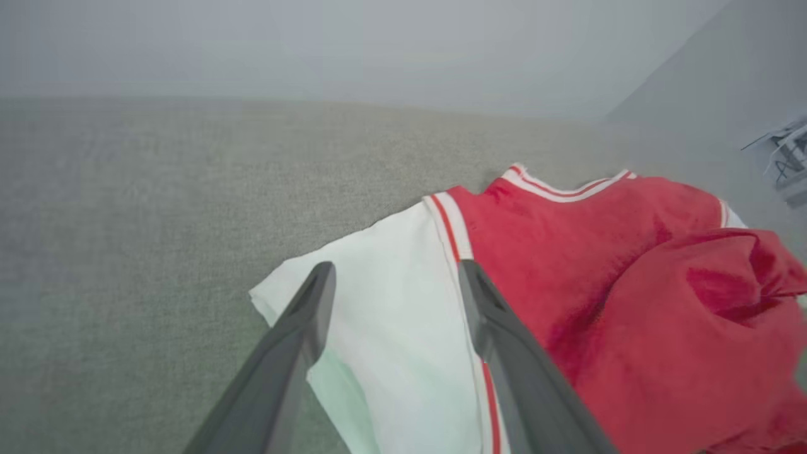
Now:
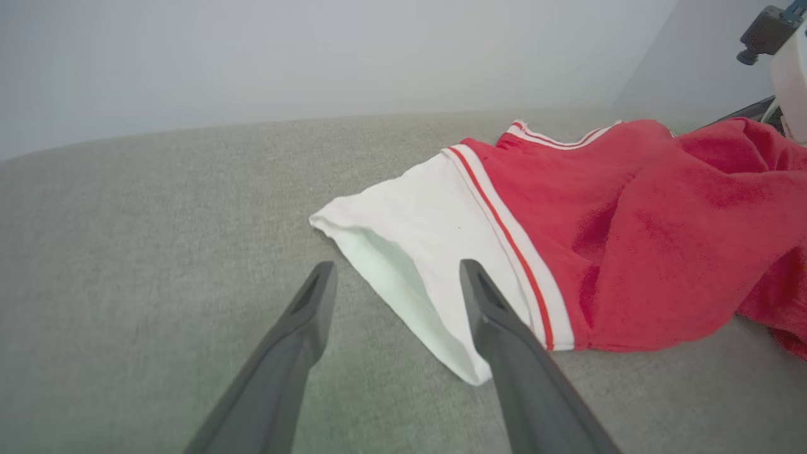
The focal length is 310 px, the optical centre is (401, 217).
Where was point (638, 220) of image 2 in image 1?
[618, 364]
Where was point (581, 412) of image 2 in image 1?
on the gripper
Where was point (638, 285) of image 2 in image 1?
hidden
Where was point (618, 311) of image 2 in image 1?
out of view
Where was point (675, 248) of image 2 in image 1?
[646, 406]
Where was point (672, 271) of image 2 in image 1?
[635, 429]
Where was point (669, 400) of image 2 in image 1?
out of view
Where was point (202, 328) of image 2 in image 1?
[109, 438]
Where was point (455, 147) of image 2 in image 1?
[439, 197]
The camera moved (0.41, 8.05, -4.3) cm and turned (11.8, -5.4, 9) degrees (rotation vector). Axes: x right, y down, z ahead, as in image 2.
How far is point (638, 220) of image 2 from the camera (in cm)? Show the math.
Same point in image 1: (618, 364)
Lens distortion: small
With the camera's turn undone = (618, 364) rotated by (-11.8, 5.4, -9) degrees = (728, 421)
Shift in y = 421 − 220 = 201 px
Pixels from centre = 421 − 217 = 204 px
Depth = (focal length × move down − pixels from centre × move ahead) / shift = (310 × 8.05 − 204 × (-4.3)) / 201 = (2495.5 − (-877.2)) / 201 = 3372.7 / 201 = 16.8 cm
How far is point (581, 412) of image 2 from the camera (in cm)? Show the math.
Same point in image 1: it moves with the camera, so can't triangulate
Depth ≈ 5.7 cm
